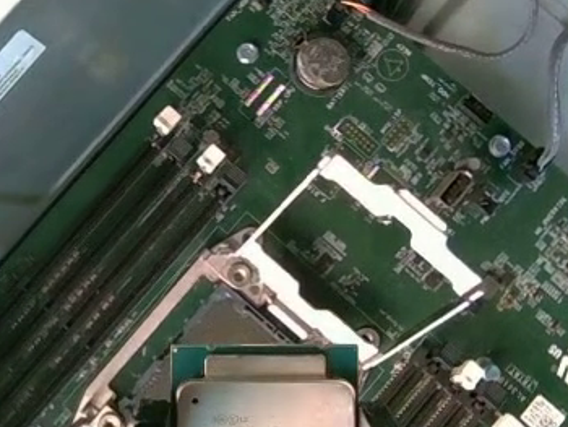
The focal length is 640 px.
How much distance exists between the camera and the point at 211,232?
236mm

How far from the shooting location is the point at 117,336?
232mm

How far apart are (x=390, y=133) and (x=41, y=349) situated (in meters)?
0.151

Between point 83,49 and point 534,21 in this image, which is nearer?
point 83,49

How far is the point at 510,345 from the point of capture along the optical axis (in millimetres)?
246

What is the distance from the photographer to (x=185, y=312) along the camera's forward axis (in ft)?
0.769

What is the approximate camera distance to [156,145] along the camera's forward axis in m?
0.228

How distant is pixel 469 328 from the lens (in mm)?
245

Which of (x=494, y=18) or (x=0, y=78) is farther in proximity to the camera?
(x=494, y=18)

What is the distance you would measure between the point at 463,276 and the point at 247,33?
121 mm

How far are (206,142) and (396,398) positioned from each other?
11.4 cm

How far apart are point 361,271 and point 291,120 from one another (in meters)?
0.061

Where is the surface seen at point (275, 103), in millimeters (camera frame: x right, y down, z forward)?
(-4, -41, 239)

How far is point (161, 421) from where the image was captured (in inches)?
5.39

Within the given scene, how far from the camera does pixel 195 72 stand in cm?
23.7

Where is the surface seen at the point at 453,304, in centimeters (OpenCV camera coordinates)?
(6.2, 3.3, 24.4)

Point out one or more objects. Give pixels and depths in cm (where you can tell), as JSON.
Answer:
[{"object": "thin locking lever", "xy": [424, 327]}, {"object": "cpu cover", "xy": [367, 229], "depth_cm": 24.2}]
